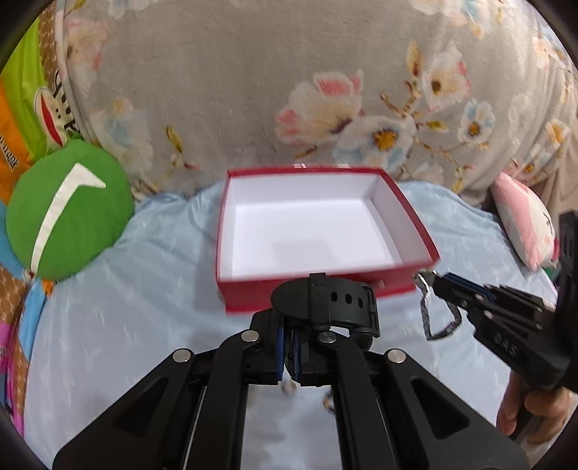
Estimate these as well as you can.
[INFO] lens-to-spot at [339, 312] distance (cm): 9.2
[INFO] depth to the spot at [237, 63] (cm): 29.5
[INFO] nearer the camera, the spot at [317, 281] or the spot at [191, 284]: spot at [317, 281]
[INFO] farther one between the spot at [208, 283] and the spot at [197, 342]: spot at [208, 283]
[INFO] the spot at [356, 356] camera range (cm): 6.3
